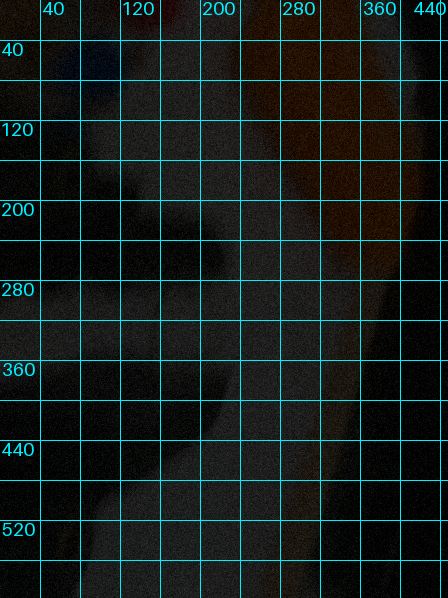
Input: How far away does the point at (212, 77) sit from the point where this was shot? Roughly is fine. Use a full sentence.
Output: The z-distance from the camera to the point at (212, 77) is 0.4 m.
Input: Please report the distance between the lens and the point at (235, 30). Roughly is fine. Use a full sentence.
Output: The picture puts the point at (235, 30) at a depth of 0.4 m.
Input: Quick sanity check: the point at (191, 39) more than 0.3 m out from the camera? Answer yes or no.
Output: Yes
